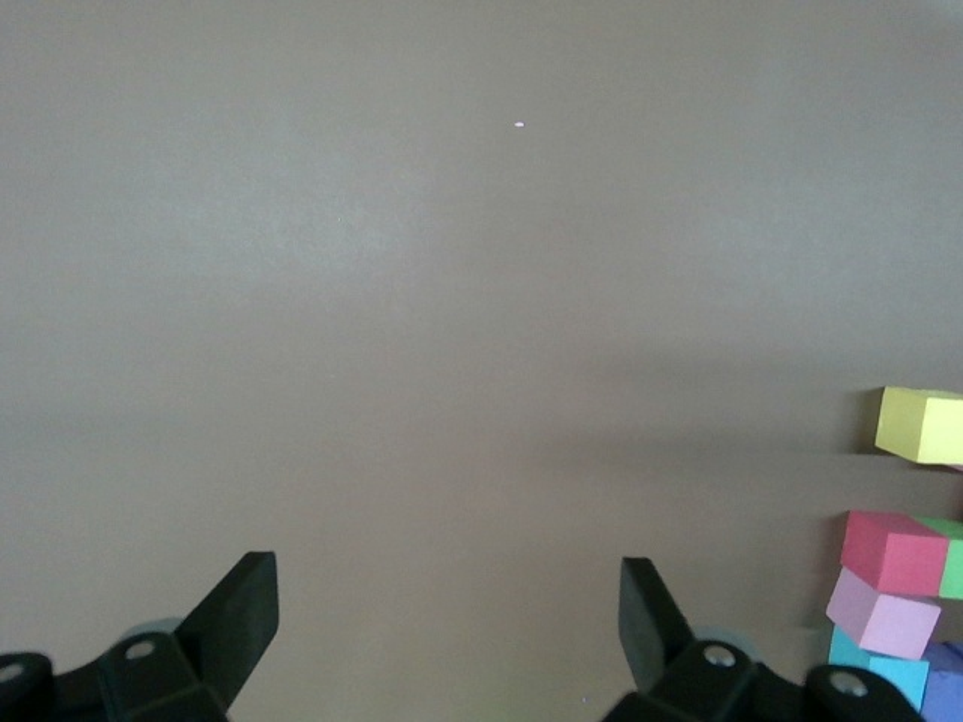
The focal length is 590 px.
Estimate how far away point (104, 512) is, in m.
0.612
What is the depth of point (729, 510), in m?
0.610
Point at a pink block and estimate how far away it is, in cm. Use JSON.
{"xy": [891, 624], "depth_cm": 56.6}
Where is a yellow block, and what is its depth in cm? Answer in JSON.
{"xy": [921, 421], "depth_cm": 53.6}
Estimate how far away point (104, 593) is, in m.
0.626
